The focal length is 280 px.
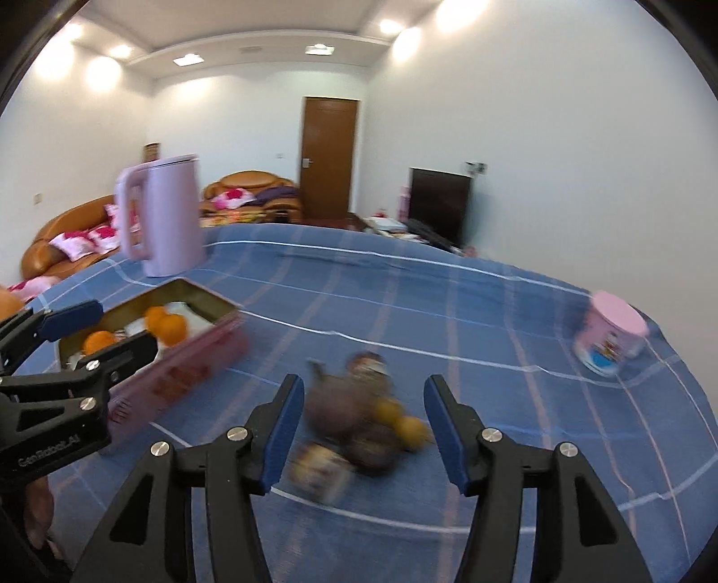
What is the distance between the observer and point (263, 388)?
222mm

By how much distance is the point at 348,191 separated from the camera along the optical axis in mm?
4199

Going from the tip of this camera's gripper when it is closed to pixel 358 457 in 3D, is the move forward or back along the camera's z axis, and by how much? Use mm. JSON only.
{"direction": "forward", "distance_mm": 26}

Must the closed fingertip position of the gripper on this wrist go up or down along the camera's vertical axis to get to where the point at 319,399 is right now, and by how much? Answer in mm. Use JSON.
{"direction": "down", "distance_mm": 23}

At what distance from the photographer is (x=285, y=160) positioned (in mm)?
3654

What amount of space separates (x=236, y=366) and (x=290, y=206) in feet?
10.672

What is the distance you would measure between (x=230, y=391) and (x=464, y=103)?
2080 mm

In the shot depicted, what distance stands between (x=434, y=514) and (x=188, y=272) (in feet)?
1.635

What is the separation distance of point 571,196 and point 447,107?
51.66 inches

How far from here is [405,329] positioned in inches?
12.83

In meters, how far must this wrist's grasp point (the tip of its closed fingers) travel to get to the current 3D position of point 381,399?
0.079

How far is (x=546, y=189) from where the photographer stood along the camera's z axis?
99.1cm

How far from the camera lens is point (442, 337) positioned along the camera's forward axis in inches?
12.41

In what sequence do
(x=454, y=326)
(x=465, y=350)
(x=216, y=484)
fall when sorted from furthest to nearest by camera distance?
(x=454, y=326) > (x=465, y=350) > (x=216, y=484)

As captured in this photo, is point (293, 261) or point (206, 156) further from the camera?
point (206, 156)

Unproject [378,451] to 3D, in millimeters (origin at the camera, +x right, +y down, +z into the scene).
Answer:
(11, 91, 159)

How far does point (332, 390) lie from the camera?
176 millimetres

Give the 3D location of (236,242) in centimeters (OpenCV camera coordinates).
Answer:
(-24.0, -12.6, 48.0)

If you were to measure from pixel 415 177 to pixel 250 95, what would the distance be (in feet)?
10.551

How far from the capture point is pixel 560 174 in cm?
88.9

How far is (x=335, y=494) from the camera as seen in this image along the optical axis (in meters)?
0.147

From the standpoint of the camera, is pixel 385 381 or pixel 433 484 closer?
pixel 433 484

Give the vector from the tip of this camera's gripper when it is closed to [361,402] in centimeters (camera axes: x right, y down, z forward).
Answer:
(-0.2, 2.6, 5.0)

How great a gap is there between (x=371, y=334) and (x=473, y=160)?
1.682 meters

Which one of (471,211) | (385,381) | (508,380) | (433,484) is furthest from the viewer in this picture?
(471,211)

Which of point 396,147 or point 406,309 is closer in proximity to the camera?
point 406,309

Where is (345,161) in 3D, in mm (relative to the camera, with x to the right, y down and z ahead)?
(-264, -2343, 3931)
